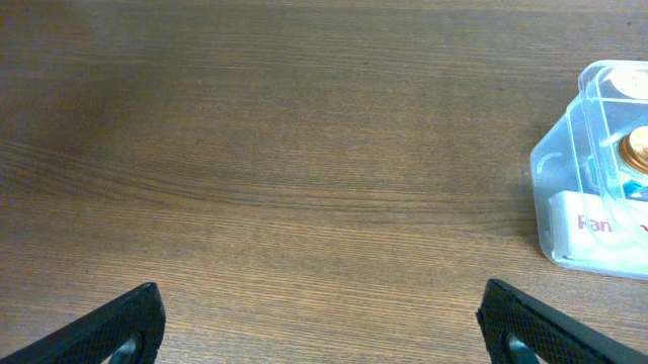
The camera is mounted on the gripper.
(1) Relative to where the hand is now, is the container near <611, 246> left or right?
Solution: right
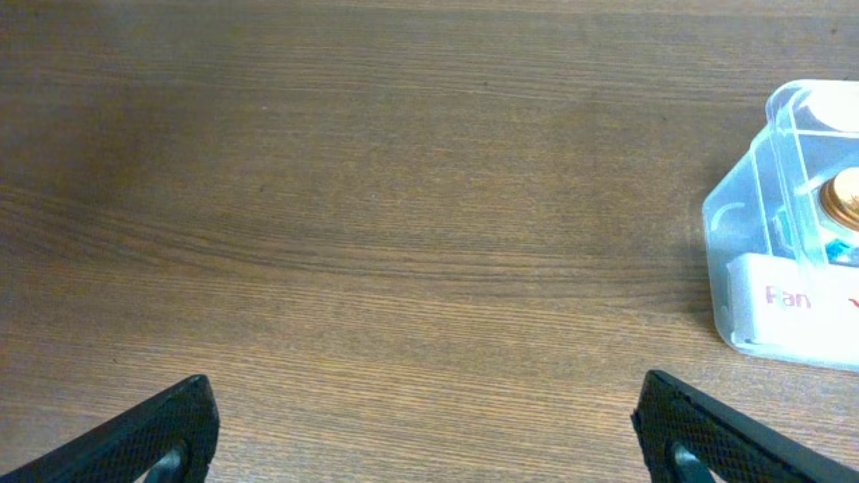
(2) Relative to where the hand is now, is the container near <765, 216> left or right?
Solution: right
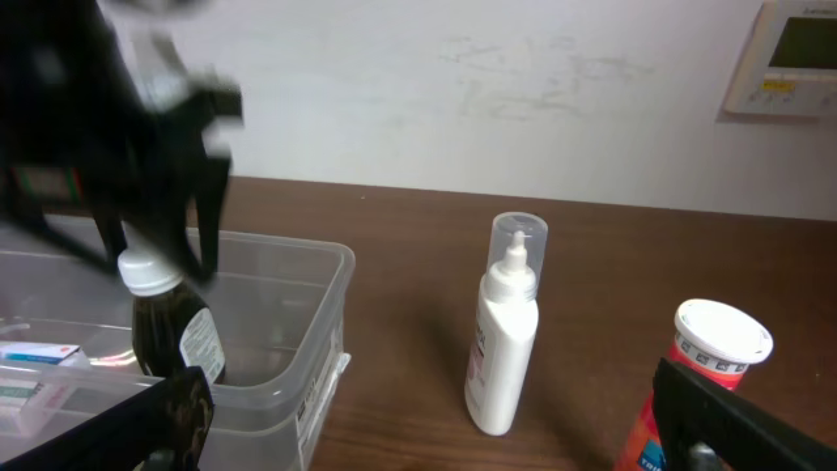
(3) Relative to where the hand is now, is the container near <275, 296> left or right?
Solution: left
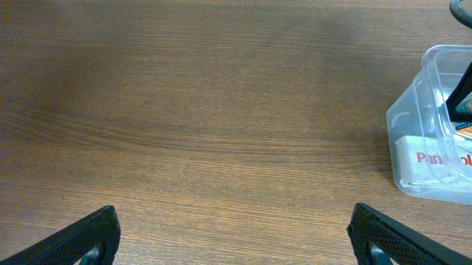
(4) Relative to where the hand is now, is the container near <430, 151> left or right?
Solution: right
